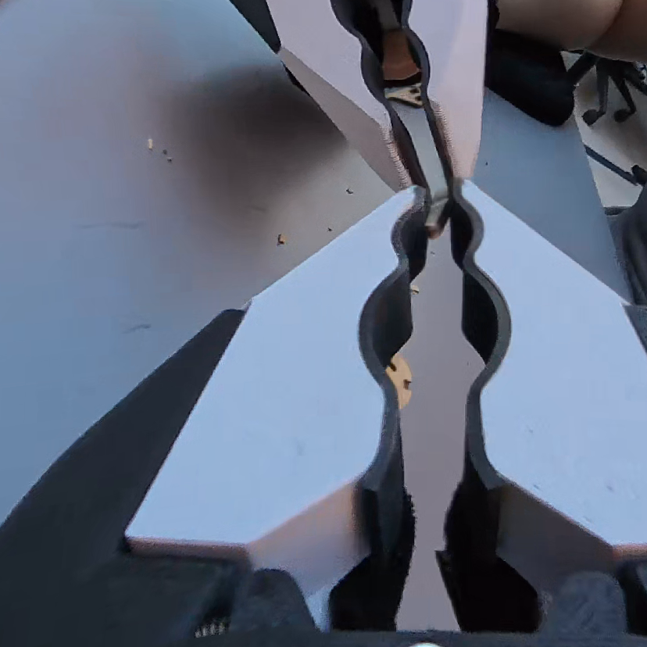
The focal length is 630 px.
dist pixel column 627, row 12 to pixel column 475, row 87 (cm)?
I'd say 32.7 centimeters.

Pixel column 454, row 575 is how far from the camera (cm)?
About 20.0 centimeters.

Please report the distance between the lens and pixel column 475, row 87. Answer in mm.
Depth: 160 millimeters.

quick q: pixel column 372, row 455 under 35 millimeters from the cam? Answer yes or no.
no

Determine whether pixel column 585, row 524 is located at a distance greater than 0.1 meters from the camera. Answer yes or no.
no

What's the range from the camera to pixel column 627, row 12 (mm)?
Around 389 millimeters.

